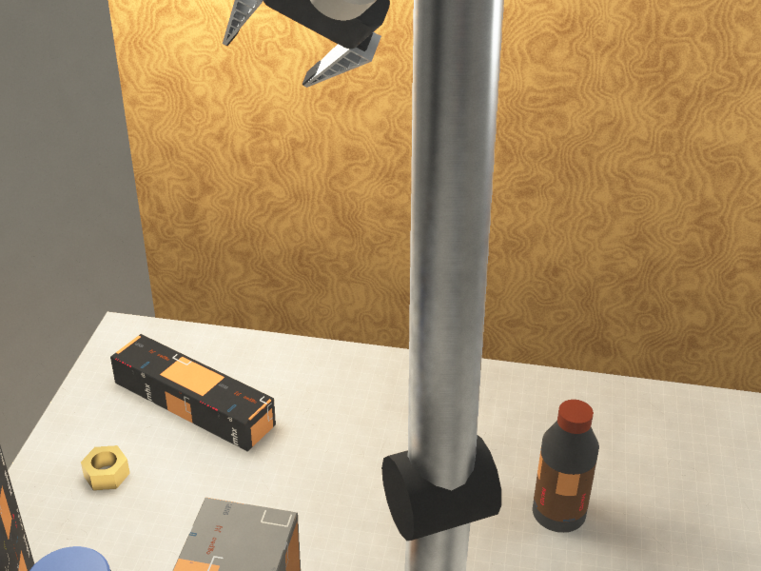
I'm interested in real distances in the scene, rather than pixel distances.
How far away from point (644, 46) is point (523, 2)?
133 mm

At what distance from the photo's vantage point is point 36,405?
2.408 metres

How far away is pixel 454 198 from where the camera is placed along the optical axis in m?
0.599

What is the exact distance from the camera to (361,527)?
980mm

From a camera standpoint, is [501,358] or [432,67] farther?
[501,358]

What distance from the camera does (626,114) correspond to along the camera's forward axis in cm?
113.5

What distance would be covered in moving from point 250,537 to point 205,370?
0.403m

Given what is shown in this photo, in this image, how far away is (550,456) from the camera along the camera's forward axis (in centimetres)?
93.2

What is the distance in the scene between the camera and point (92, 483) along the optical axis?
1007mm

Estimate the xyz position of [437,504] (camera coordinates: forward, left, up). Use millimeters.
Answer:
(727, -39, -151)

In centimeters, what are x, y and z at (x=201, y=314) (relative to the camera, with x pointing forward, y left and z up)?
(141.5, 24.1, -3.9)

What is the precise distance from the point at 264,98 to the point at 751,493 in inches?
26.31

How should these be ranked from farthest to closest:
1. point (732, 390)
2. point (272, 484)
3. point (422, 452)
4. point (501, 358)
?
point (501, 358) → point (732, 390) → point (272, 484) → point (422, 452)

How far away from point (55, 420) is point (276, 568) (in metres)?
0.482

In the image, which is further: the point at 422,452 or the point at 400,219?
the point at 400,219

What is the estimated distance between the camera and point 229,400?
1059mm

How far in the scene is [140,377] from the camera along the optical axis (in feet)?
3.604
